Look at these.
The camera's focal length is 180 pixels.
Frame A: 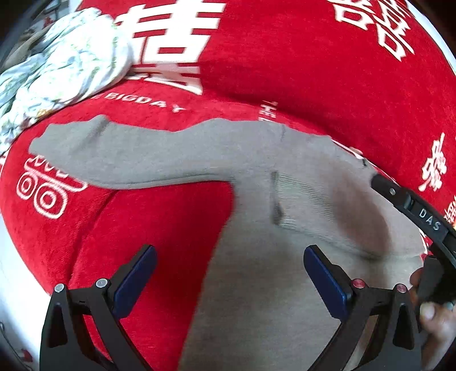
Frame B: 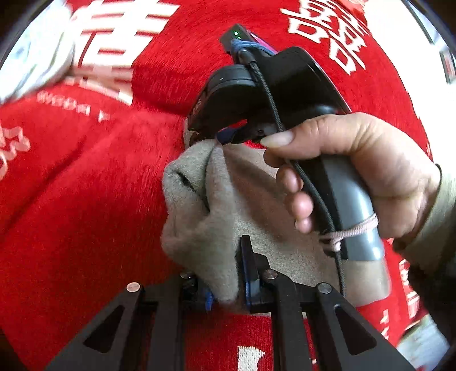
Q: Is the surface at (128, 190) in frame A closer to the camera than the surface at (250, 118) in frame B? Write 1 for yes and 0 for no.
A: 0
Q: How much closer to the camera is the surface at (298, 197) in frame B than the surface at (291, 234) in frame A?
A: 0.061 metres
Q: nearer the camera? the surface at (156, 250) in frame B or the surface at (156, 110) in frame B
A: The surface at (156, 250) in frame B
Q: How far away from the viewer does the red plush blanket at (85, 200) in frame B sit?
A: 0.121 metres
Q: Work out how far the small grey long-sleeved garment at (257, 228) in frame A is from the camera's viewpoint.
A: 0.163 metres
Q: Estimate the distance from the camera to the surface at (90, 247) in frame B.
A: 0.098 metres
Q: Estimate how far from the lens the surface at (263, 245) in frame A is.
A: 0.156 metres
